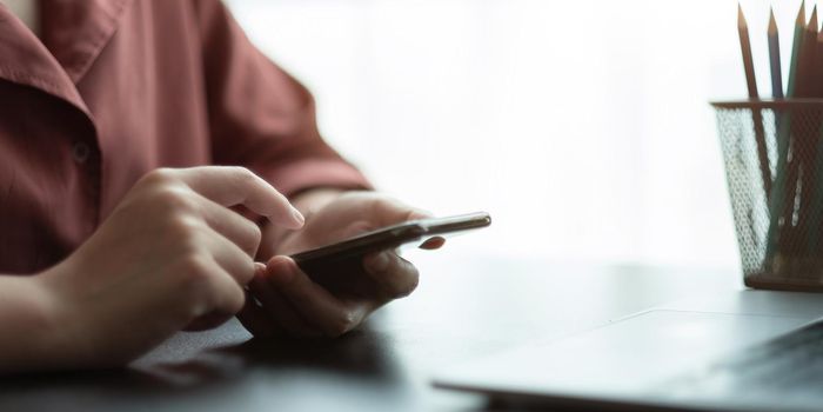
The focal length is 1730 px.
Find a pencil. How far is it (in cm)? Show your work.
Location: (802, 141)
Edge pixels: (795, 250), (816, 5)
Span in the image = sqrt((816 - 795)**2 + (250 - 5)**2) = 246 px
Actual span ~ 16.5 cm
Depth = focal length * actual span / span in the image = 1730 * 16.5 / 246 = 116.0 cm
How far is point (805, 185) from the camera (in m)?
1.161
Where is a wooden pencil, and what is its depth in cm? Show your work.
Location: (775, 58)
Edge pixels: (770, 7), (777, 98)
Span in the image = sqrt((777 - 770)**2 + (98 - 7)**2) = 91 px
Actual span ~ 6.2 cm
Depth = focal length * actual span / span in the image = 1730 * 6.2 / 91 = 117.9 cm
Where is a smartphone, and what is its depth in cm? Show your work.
Location: (390, 238)
Edge pixels: (294, 259), (489, 217)
Span in the image = sqrt((489 - 294)**2 + (259 - 217)**2) = 199 px
Actual span ~ 11.3 cm
Depth = focal length * actual span / span in the image = 1730 * 11.3 / 199 = 98.2 cm
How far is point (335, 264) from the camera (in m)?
1.015
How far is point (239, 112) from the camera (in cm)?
146.2
